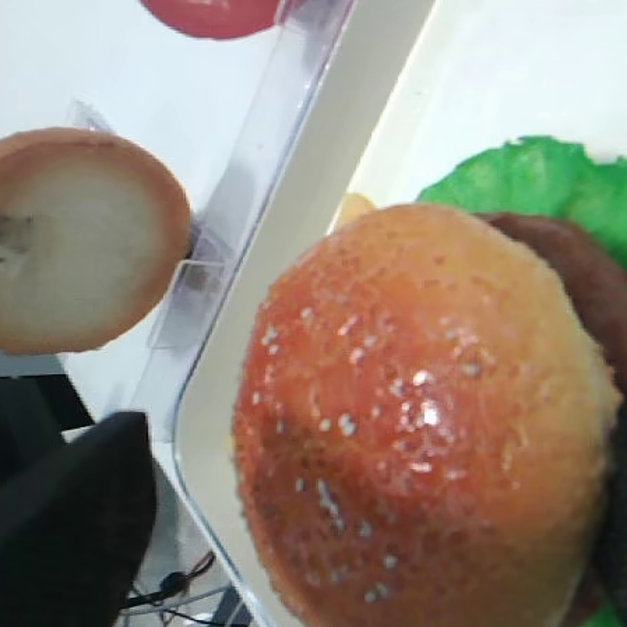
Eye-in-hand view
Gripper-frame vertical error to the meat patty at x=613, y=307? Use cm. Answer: 2.1 cm up
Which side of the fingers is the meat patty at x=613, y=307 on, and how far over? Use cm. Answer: 4.8 cm to the right
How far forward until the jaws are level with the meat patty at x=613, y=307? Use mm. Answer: about 18 mm
